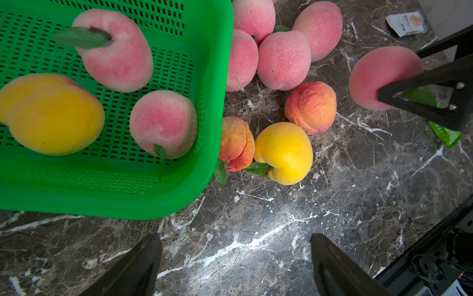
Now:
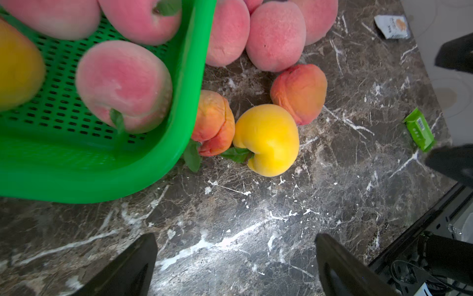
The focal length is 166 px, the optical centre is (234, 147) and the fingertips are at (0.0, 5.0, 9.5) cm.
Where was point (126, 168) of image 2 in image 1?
[171, 191]
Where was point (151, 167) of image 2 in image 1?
[190, 189]
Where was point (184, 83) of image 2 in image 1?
[208, 121]
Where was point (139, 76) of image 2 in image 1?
[175, 118]
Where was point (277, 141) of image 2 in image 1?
[292, 155]
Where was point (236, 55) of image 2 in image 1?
[249, 81]
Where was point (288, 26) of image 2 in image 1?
[292, 54]
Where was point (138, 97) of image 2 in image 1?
[175, 134]
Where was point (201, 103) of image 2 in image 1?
[226, 131]
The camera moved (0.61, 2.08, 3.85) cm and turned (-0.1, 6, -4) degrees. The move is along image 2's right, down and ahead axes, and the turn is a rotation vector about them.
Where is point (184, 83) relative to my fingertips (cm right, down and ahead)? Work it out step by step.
In image 1: (208, 121)
Lens distortion: small
With the camera's turn undone = (208, 121) rotated by (0.1, -6, 4) degrees = (192, 118)
Parallax in y = 118 - 83 = 35 px
Pixels from centre = 118 - 147 = -29 px
Depth = (focal length * move down - pixels from centre * move ahead) / parallax = (166 * 2.08 - (-29) * 3.85) / 35 = (345.28 - (-111.65)) / 35 = 456.93 / 35 = 13.1 cm
Right of the camera: about -4.0 cm
Down from the camera: about -4.8 cm
From the fingertips = (right, down, depth) - fingertips = (-4.0, -4.8, 13.1) - (0.0, 5.0, 9.5) = (-4.0, -9.8, 3.6) cm
Is that point where the fingertips would close? no
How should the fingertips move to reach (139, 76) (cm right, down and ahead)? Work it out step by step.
In image 1: (175, 118)
Lens distortion: small
With the camera's turn undone = (175, 118) rotated by (0.1, -6, 4) degrees = (157, 112)
Parallax in y = 112 - 76 = 36 px
Pixels from centre = 112 - 147 = -35 px
Depth = (focal length * move down - pixels from centre * move ahead) / parallax = (166 * 2.08 - (-35) * 3.85) / 36 = (345.28 - (-134.75)) / 36 = 480.03 / 36 = 13.3 cm
Right of the camera: about -7.6 cm
Down from the camera: about -5.4 cm
From the fingertips = (right, down, depth) - fingertips = (-7.6, -5.4, 13.3) - (0.0, 5.0, 9.5) = (-7.6, -10.4, 3.8) cm
Is that point where the fingertips would close? no
